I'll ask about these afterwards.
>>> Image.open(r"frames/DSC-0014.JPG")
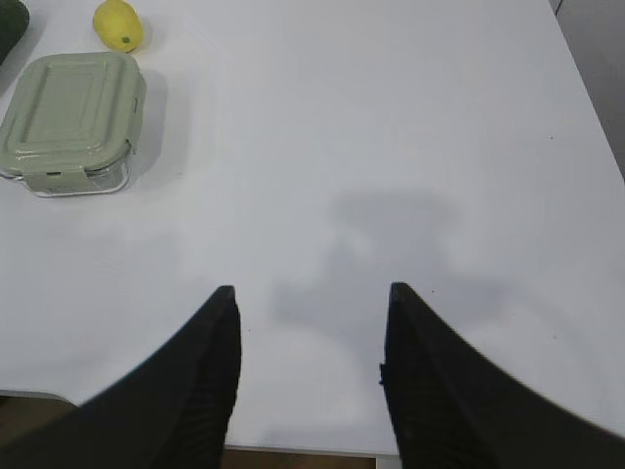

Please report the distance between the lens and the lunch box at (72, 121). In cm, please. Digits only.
37.3
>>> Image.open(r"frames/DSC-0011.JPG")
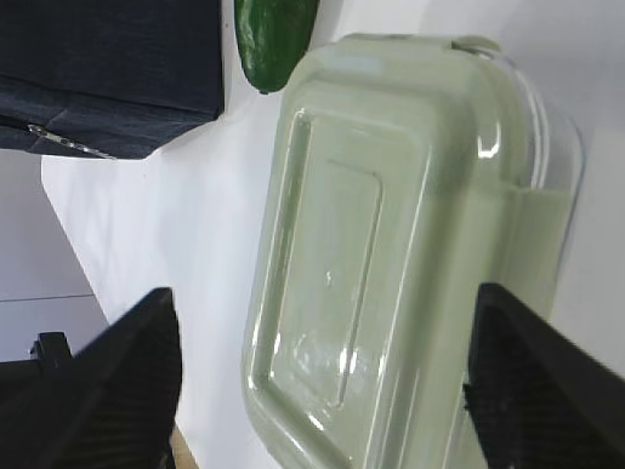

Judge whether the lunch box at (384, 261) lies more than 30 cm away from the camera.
No.
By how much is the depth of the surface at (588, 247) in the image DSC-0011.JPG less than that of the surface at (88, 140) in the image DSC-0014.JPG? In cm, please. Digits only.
17.9
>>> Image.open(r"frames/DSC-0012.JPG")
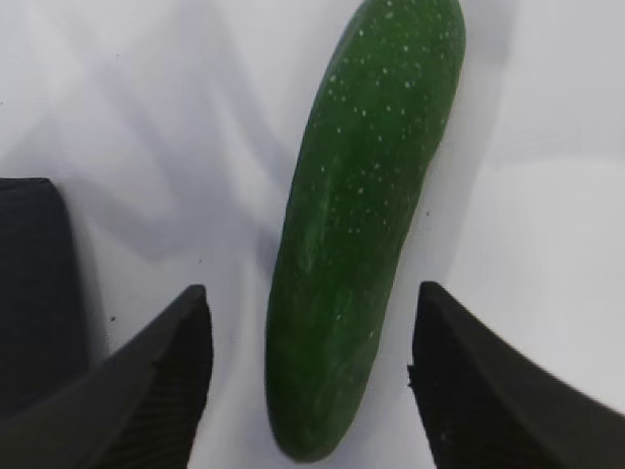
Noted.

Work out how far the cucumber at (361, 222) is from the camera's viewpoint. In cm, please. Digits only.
16.5
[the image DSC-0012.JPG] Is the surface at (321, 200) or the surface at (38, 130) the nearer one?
surface at (321, 200)
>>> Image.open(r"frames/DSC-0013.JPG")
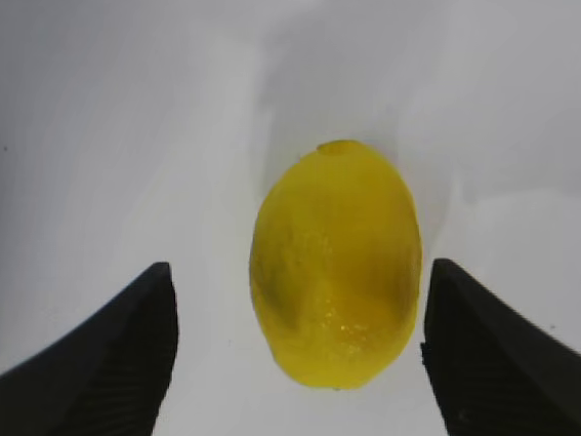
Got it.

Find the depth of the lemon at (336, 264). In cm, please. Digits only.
11.5
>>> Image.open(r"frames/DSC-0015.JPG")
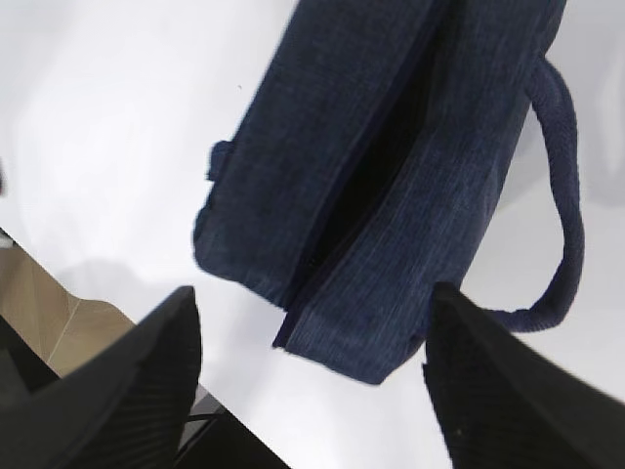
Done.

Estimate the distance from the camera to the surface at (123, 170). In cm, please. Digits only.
50.1
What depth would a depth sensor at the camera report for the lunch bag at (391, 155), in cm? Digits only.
19.9
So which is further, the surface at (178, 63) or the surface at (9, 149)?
surface at (9, 149)
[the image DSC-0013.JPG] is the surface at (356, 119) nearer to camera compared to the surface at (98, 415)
No.
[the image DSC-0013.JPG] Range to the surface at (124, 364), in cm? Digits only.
9.1
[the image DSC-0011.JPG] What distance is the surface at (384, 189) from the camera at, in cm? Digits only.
16.4
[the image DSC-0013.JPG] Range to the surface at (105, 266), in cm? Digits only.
17.5
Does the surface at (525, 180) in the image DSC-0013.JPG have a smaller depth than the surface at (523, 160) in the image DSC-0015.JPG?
Yes.
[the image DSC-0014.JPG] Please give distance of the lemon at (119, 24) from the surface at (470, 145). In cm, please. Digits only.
38.1
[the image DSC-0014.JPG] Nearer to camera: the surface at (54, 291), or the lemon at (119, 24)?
surface at (54, 291)
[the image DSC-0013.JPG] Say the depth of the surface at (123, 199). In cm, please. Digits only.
17.2
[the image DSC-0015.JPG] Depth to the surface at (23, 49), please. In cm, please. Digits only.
56.5
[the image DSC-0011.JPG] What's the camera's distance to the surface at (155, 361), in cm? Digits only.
10.6
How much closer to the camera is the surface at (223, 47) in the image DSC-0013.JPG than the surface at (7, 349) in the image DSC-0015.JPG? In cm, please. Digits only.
34.6
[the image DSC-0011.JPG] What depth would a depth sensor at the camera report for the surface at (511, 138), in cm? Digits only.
13.9
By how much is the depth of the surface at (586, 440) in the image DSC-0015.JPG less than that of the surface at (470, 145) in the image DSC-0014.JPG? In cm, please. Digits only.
39.7
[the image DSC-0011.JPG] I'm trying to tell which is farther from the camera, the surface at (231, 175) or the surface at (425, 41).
surface at (231, 175)
